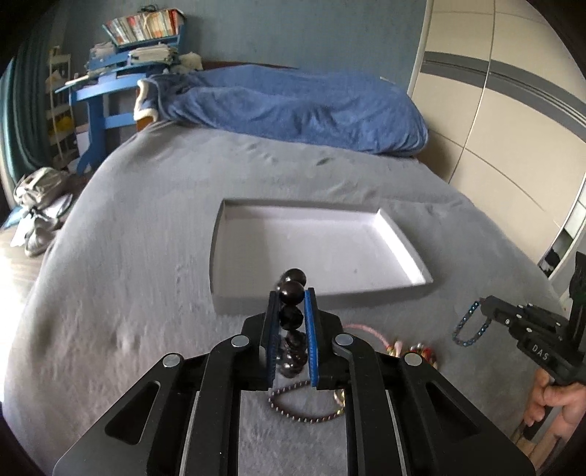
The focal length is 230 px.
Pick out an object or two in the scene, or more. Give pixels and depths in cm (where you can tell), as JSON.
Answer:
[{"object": "black bead bracelet", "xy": [292, 317]}, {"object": "shallow white tray", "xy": [403, 253], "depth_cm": 34.2}, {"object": "blue duvet", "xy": [293, 106], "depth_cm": 84.1}, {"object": "blue desk", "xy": [99, 106]}, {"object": "grey bed", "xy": [128, 275], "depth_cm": 23.3}]

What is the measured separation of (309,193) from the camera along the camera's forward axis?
48.7cm

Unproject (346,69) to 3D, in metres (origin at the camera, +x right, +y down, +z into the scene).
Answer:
(0.422, -1.356, 1.361)

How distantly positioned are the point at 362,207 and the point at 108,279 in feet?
1.394

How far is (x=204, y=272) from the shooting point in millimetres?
269

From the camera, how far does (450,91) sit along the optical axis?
1105mm

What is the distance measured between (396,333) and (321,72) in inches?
53.43

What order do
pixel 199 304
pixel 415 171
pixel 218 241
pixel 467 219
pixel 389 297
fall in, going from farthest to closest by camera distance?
pixel 415 171
pixel 467 219
pixel 218 241
pixel 389 297
pixel 199 304

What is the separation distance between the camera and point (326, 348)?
72 millimetres

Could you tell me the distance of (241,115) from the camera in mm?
812

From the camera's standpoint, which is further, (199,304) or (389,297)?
(389,297)

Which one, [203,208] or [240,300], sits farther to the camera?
[203,208]

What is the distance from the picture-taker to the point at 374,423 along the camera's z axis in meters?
0.038

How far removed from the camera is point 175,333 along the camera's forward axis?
7.83 inches

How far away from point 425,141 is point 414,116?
14.0 cm

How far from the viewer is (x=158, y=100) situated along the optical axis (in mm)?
659

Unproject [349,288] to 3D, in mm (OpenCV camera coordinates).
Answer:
(74, 62, 289)
